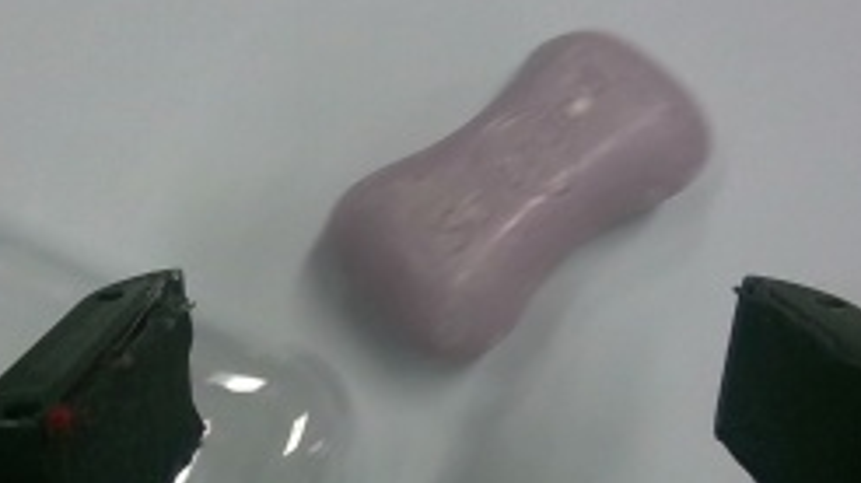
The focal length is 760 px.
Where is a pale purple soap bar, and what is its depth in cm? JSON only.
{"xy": [453, 229], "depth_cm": 16.5}
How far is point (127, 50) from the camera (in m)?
0.228
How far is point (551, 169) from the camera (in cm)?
17.0
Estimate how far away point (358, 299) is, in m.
0.193
